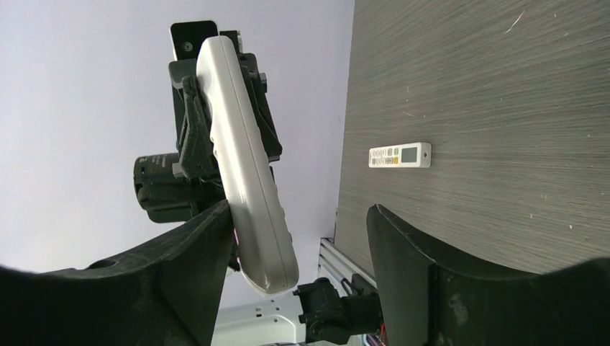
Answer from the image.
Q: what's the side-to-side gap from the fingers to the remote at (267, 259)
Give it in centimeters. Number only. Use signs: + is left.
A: 1.2
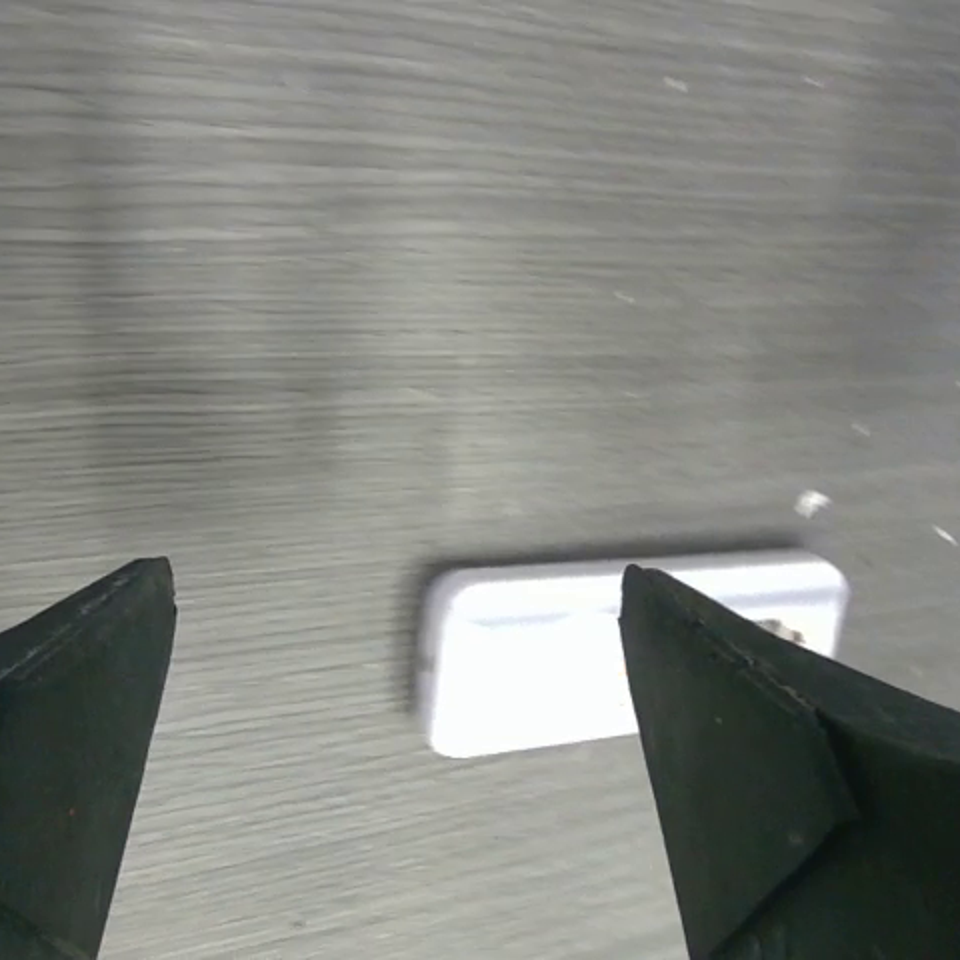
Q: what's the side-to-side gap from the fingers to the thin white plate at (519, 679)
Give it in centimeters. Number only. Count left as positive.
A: -3.1
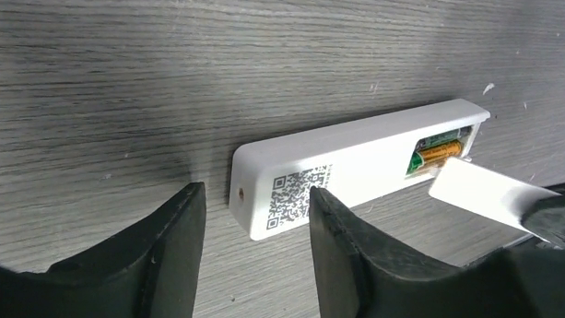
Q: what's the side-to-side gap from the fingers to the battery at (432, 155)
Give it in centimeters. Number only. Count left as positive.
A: -8.9
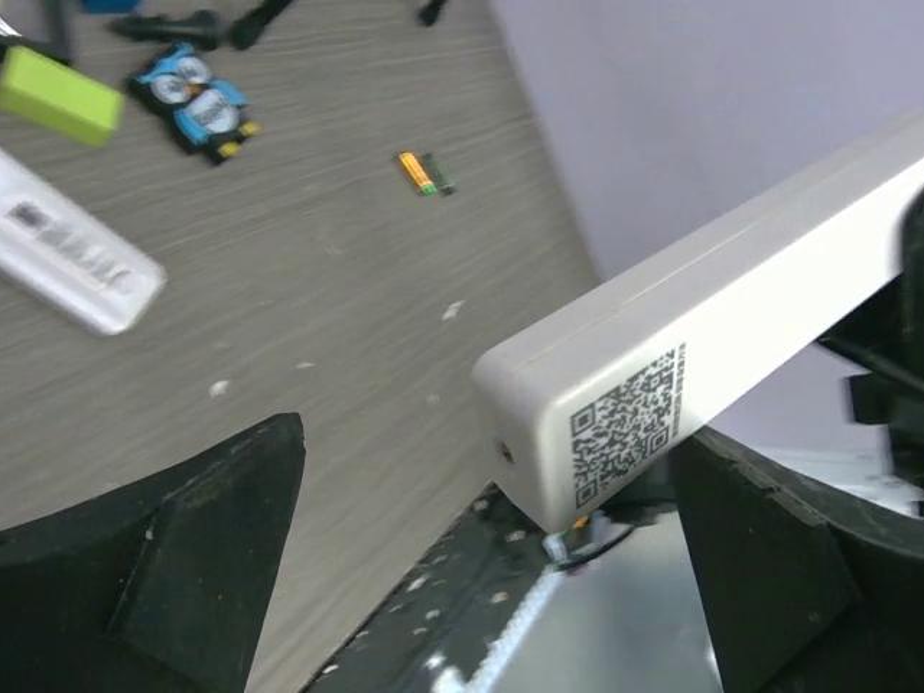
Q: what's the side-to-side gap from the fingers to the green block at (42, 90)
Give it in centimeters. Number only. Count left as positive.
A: 23.3
